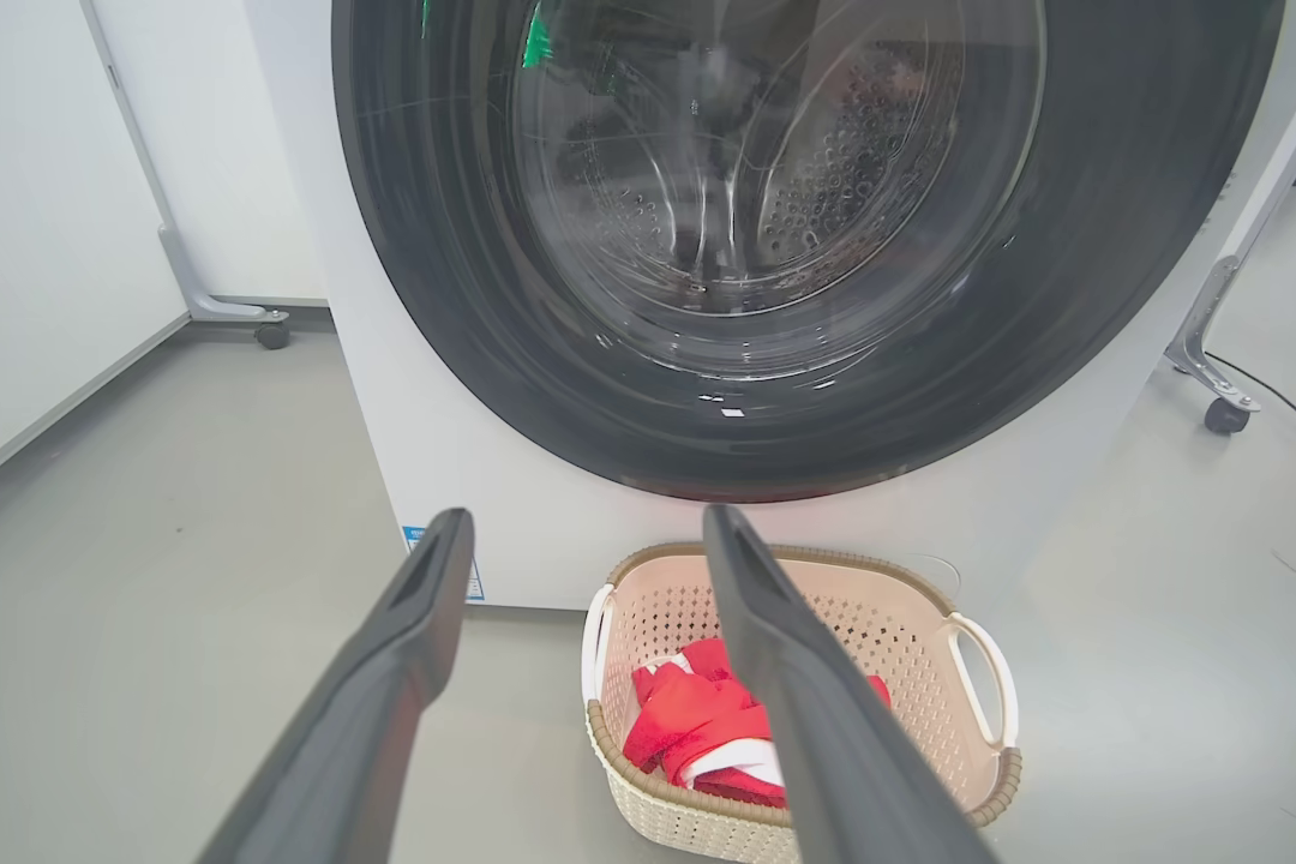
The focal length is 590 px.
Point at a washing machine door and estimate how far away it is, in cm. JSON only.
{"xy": [484, 301], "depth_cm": 37.1}
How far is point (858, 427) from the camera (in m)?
0.378
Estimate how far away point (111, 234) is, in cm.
93.2
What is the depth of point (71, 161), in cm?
85.0
